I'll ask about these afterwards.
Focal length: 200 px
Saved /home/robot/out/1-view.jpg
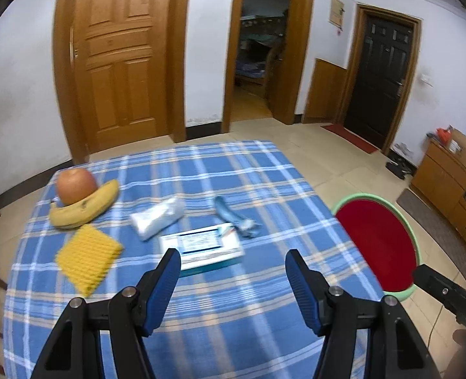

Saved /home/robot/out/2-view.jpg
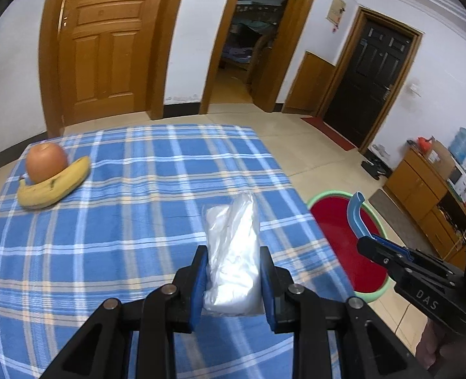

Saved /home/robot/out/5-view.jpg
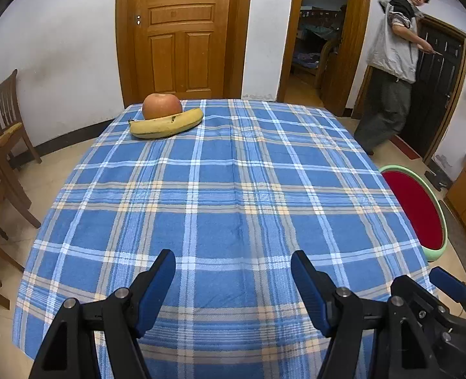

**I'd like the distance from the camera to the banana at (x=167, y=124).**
305 mm

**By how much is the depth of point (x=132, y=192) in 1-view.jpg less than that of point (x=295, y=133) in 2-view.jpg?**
1675 mm

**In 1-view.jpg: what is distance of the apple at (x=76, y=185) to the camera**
234 mm

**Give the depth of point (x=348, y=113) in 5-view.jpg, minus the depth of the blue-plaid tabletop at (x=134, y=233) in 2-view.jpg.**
1863 mm

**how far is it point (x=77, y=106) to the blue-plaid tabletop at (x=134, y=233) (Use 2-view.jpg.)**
1666 mm

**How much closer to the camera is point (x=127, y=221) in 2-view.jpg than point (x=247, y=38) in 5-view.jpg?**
1012 mm

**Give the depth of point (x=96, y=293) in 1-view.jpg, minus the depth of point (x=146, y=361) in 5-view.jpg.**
64 mm

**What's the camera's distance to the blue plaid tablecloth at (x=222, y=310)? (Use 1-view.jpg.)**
176 mm

